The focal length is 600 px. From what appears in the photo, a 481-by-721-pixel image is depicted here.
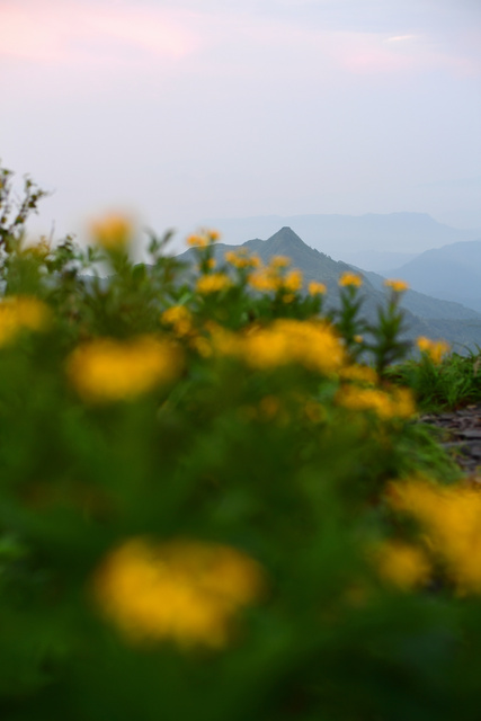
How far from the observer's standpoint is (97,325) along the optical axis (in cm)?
216

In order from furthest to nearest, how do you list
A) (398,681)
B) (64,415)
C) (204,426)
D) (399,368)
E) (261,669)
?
(399,368) > (204,426) > (64,415) > (398,681) > (261,669)

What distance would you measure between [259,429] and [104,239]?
894 millimetres

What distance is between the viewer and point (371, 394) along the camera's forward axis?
7.52 ft

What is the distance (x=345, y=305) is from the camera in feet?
12.4

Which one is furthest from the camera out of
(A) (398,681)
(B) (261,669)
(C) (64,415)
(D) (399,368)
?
(D) (399,368)

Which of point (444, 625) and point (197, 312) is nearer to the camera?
point (444, 625)

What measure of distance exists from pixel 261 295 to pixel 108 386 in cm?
278

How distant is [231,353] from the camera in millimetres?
1589

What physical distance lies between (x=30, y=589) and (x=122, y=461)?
2.97 ft

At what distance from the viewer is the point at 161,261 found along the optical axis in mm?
2762

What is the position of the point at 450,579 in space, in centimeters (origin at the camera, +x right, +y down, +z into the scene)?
(47, 49, 134)

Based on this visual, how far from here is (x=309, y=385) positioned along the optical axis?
5.93 ft

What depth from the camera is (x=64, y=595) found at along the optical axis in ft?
2.97

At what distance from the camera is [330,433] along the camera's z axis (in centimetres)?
167

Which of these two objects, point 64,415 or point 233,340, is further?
point 233,340

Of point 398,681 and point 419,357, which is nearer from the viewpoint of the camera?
point 398,681

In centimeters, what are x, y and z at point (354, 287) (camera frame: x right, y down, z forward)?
(71, -45, 373)

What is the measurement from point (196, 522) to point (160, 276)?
1898 millimetres

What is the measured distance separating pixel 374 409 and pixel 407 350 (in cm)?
186

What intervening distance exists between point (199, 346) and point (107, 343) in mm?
623

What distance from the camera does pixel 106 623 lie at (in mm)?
656

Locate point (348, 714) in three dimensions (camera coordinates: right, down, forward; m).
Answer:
(0.17, 0.55, 0.93)
